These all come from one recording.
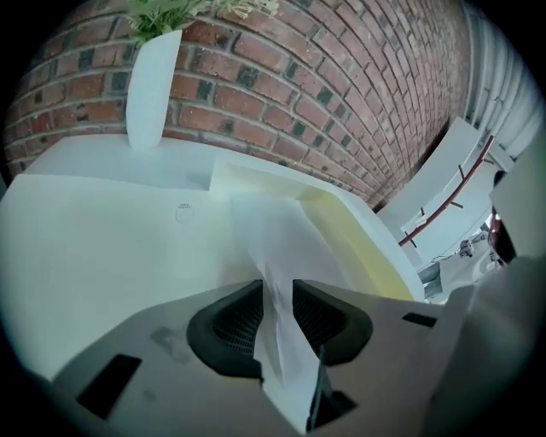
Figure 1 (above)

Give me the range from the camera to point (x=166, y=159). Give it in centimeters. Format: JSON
{"result_cm": 16.5}
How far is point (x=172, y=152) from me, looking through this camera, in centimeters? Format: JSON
{"result_cm": 18.2}
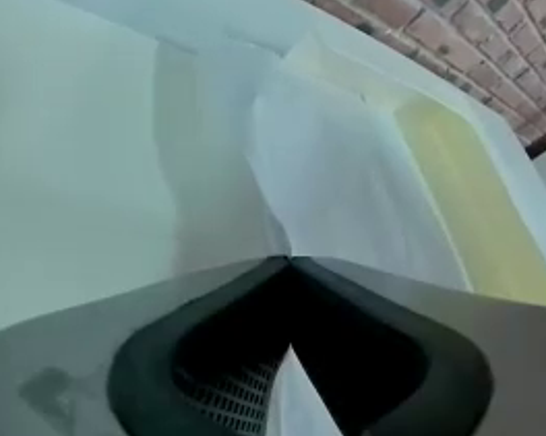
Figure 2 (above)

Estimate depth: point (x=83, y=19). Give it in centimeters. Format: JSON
{"result_cm": 14.3}
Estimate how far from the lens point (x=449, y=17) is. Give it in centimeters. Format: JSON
{"result_cm": 38.2}
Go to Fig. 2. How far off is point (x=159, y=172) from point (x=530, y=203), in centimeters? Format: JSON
{"result_cm": 65.2}
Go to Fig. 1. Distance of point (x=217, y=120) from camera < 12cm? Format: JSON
{"result": false}
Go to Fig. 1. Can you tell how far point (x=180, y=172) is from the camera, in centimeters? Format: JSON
{"result_cm": 16.1}
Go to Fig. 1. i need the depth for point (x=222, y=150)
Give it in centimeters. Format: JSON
{"result_cm": 26.8}
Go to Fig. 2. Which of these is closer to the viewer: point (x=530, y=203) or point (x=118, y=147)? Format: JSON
{"result": "point (x=118, y=147)"}
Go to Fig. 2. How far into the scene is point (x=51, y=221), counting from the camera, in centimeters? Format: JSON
{"result_cm": 11.4}
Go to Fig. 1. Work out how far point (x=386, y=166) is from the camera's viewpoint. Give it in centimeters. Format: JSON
{"result_cm": 59.3}
